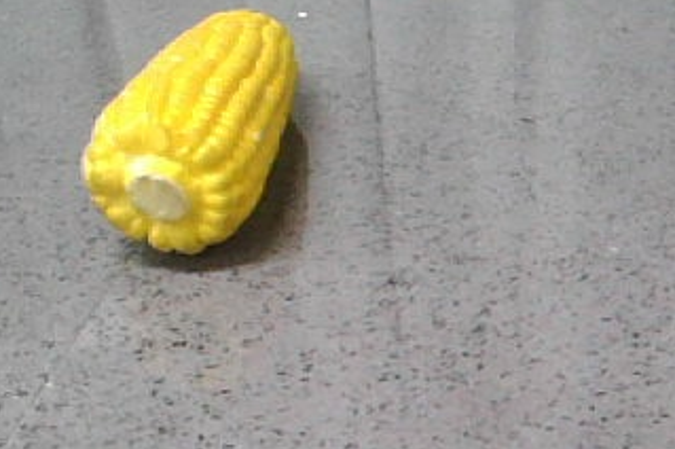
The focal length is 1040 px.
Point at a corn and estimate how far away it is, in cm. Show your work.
Position in the image: (183, 147)
Endpoints: (120, 95), (273, 156)
Size in the image = √((273 − 120)² + (156 − 95)²) = 165 px
True size ≈ 4.8 cm
Depth = focal length × true size ÷ size in the image = 1040 × 4.8 ÷ 165 = 30.3 cm
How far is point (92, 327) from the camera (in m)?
0.292
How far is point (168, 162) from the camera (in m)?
0.299
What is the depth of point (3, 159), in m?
0.397
